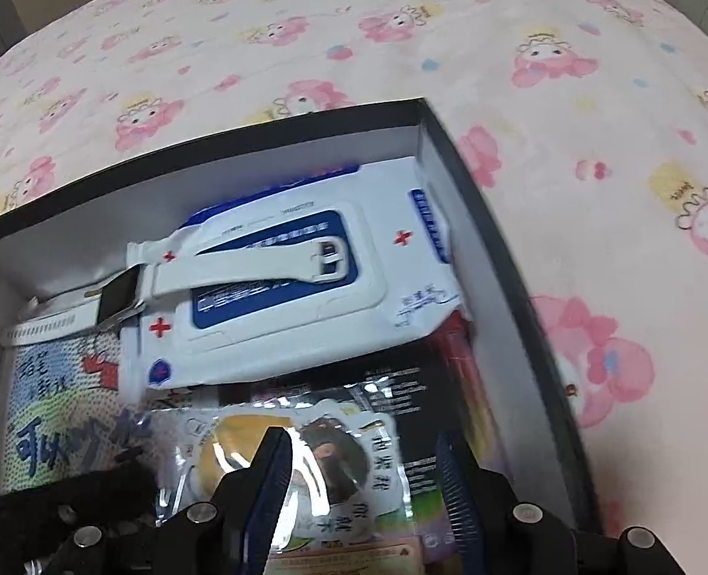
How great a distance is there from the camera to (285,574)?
0.12 metres

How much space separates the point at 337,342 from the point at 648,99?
1.048 ft

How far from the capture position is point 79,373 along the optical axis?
17.4cm

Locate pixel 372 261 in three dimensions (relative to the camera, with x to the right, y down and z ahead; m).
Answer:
(0.007, -0.011, 0.160)

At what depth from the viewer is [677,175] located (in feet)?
0.64

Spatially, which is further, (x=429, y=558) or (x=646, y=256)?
(x=646, y=256)

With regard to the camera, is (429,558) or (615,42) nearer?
(429,558)

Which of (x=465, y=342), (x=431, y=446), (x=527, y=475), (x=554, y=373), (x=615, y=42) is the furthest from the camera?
(x=615, y=42)

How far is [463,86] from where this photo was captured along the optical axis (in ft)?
0.99

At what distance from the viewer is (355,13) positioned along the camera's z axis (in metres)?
0.41

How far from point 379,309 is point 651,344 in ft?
0.46

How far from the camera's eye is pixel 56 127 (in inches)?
14.27

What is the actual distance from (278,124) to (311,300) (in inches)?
3.38

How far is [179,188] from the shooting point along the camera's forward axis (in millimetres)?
185

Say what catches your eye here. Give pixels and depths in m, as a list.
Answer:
- dark booklet (421, 402): 0.160 m
- black box (489, 228): 0.135 m
- small sachet (317, 460): 0.148 m
- pink bedspread (660, 163): 0.202 m

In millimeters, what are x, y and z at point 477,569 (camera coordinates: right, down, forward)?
(25, 57, 63)

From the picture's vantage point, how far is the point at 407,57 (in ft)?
1.11
